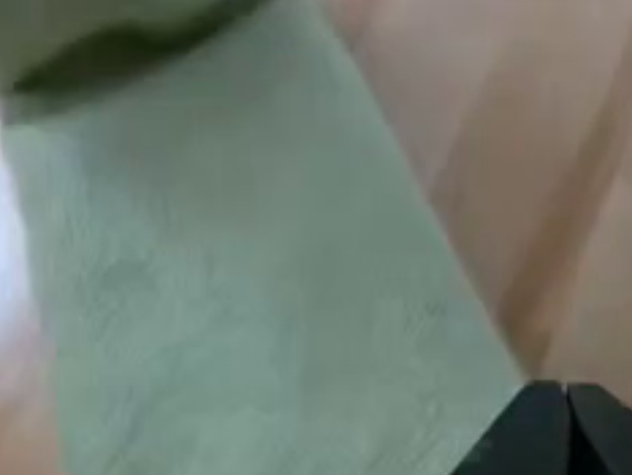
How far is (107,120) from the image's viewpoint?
0.856 ft

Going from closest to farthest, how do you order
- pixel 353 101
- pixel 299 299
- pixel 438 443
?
1. pixel 438 443
2. pixel 299 299
3. pixel 353 101

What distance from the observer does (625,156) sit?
220 mm

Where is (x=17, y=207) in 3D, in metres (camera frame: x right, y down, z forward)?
(-0.079, -0.008, 0.262)

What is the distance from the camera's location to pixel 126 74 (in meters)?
0.27

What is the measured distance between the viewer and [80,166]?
0.26 meters

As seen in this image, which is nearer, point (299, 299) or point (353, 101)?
point (299, 299)

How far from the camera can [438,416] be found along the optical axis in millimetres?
184

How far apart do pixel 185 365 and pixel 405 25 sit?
0.412ft

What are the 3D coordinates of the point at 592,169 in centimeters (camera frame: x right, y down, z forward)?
(7.2, -1.8, 22.0)

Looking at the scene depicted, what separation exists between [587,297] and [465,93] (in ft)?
0.25

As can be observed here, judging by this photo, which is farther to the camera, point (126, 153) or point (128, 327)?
point (126, 153)

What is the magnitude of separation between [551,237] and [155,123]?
11.4cm

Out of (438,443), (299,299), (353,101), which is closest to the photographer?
(438,443)

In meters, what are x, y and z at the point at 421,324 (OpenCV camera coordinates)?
(0.025, 0.020, 0.200)

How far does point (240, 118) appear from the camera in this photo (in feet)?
0.82

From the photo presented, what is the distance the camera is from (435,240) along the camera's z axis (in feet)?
0.71

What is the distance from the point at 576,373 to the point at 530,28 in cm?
11.7

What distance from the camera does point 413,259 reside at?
0.21m

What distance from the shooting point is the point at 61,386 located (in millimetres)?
220

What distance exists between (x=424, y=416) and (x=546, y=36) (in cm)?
12.8

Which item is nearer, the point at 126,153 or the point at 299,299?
the point at 299,299

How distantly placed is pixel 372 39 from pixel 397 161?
0.179 ft
